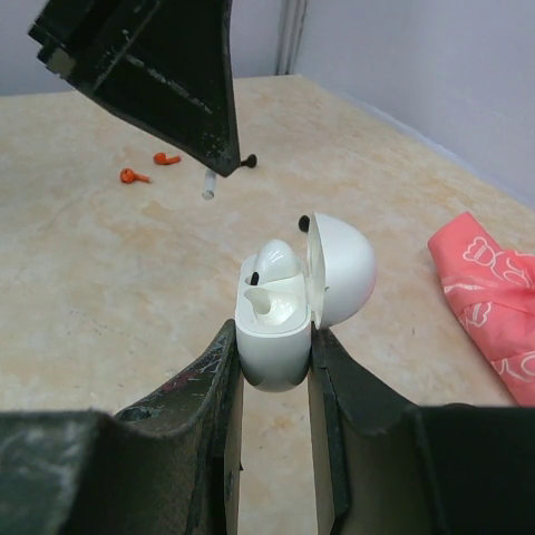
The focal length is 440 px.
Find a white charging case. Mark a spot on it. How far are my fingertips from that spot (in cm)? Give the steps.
Where the fingertips would meet: pixel (283, 330), depth ≈ 14.9 cm
White charging case: pixel (322, 290), depth ≈ 10.8 cm
Ahead = object depth − fingertip depth = 10.8 − 14.9 = -4.1 cm
Right of the fingertips ≈ 1.1 cm
Down from the fingertips ≈ -1.5 cm
Distance = √(ahead² + right² + down²) = √((-4.1)² + 1.1² + (-1.5)²) = 4.5 cm
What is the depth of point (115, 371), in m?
0.301
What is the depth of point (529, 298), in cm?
38.8
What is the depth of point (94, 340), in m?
0.317
